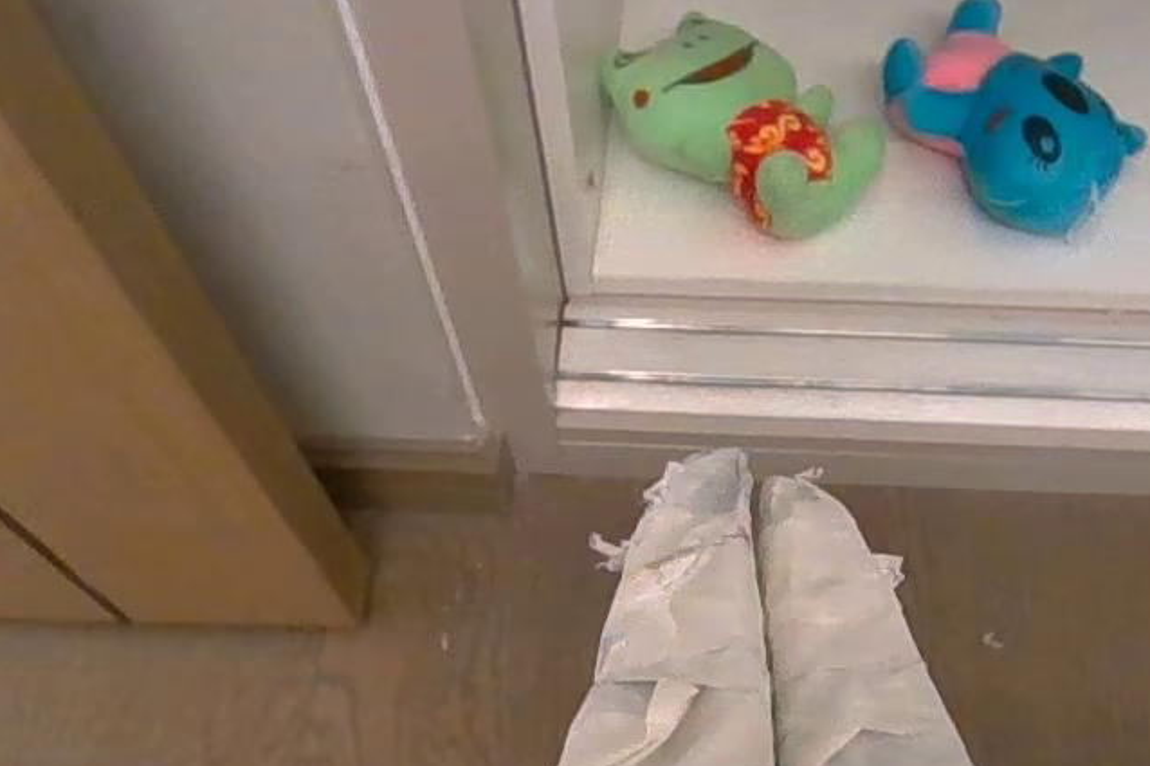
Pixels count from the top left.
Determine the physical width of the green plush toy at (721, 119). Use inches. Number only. 3.9
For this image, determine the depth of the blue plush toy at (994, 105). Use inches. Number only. 29.0
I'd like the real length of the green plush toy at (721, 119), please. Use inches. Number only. 7.1
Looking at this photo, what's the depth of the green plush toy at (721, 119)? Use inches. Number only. 29.8
